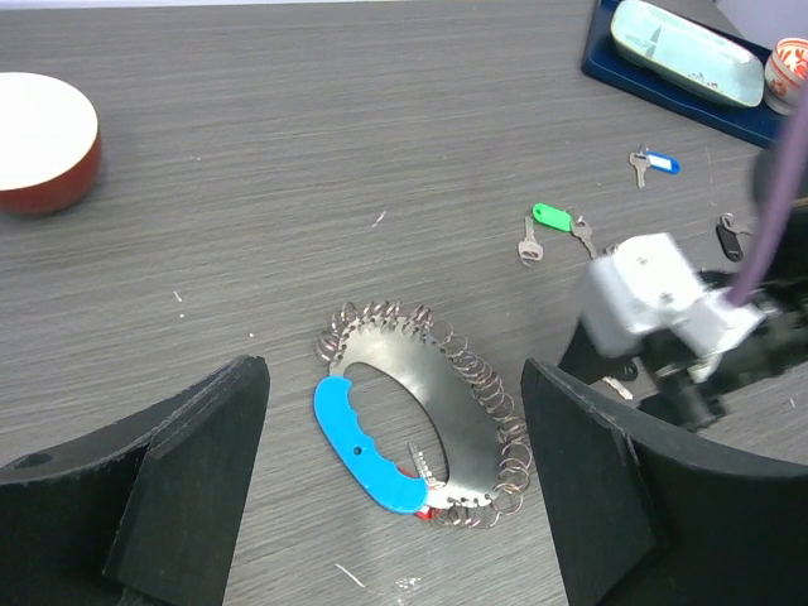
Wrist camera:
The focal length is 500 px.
1. Which way should the camera pan to bring the plain silver key at <532, 251> to the middle of the frame: left or right?
Right
2. Which vertical line of a 3x3 composition grid lies closer to the plain silver key at <532, 251>: right or left?
Right
